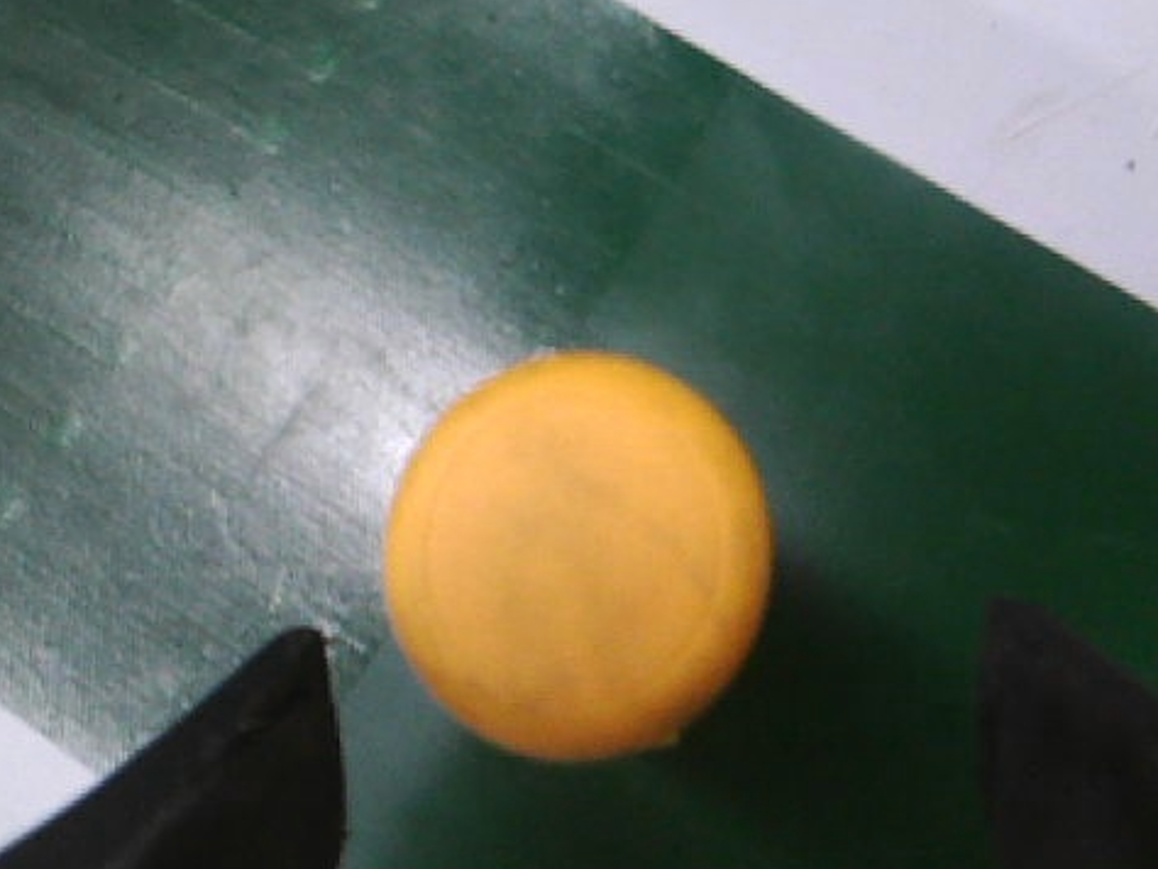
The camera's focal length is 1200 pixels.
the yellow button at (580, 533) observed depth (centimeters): 11
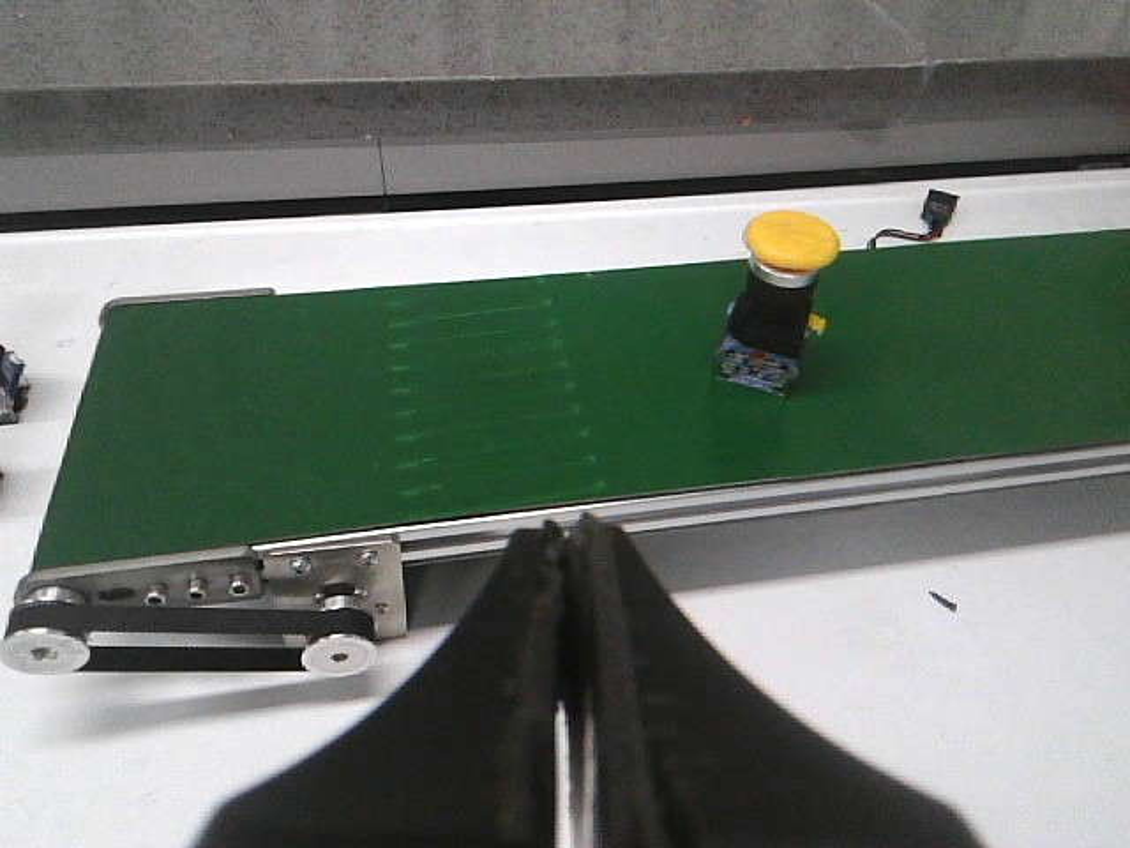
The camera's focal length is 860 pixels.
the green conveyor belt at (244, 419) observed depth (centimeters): 36
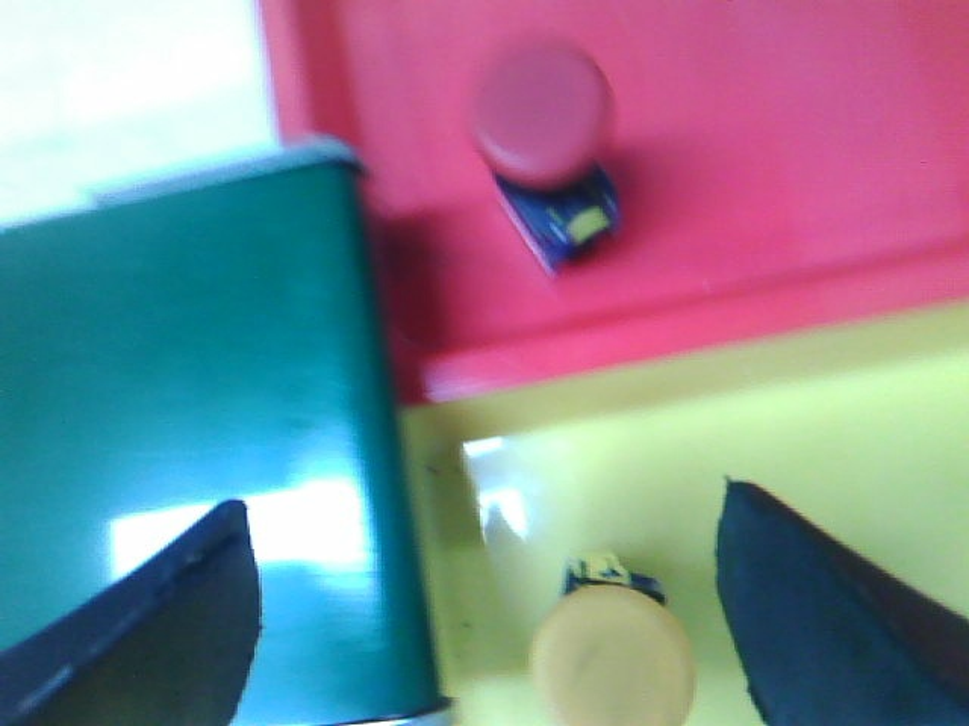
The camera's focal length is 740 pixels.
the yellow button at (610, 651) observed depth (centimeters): 17
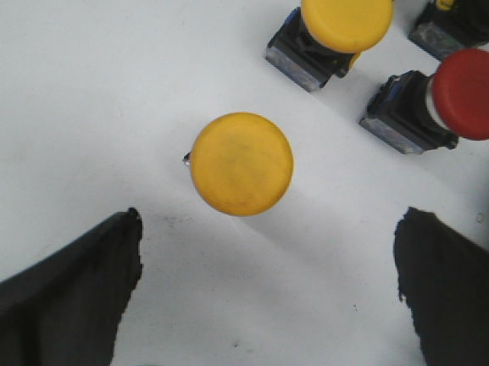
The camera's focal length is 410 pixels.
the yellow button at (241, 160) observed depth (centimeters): 15
